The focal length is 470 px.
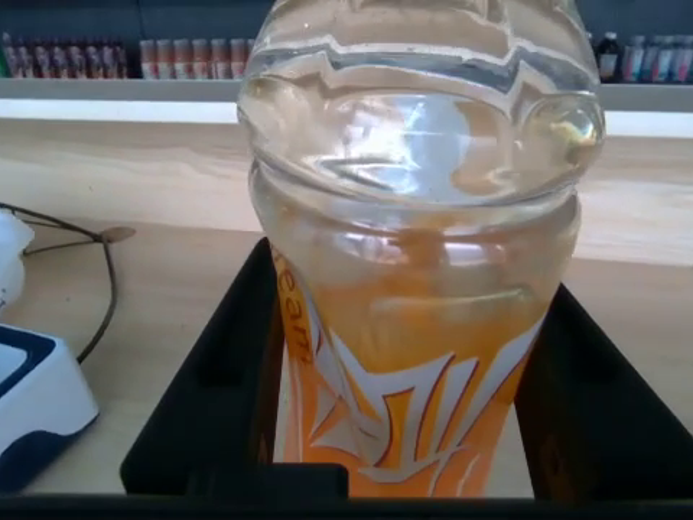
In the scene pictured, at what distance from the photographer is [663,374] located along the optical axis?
0.371m

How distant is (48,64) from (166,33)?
505mm

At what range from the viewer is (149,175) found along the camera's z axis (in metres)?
0.641

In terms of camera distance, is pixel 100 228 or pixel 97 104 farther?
pixel 100 228

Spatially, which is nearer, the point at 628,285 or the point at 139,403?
the point at 139,403

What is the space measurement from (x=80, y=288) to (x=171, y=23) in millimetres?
1988

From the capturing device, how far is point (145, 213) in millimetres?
669

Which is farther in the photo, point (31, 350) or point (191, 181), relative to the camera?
point (191, 181)

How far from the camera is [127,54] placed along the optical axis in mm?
2118

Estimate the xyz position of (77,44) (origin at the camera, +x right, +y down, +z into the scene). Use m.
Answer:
(-1.151, -0.923, 2.036)

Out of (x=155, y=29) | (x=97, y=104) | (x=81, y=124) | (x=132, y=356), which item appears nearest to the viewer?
(x=132, y=356)

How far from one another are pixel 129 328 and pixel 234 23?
197.2 centimetres

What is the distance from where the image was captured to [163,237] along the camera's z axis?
0.620 m

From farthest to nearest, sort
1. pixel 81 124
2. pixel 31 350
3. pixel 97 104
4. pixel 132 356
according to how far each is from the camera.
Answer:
pixel 81 124 > pixel 97 104 > pixel 132 356 > pixel 31 350

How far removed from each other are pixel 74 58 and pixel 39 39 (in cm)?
30.1

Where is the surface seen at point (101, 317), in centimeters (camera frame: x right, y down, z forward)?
(-23.9, 5.5, 46.5)

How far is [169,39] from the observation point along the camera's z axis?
2127mm

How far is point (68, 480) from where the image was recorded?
0.991 ft

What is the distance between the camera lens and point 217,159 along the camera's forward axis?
604 millimetres

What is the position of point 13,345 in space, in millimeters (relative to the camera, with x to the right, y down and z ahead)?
(-216, 56, 310)

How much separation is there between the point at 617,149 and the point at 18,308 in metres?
0.620

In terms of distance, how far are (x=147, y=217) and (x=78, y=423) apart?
0.399 meters

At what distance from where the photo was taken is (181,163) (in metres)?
0.621
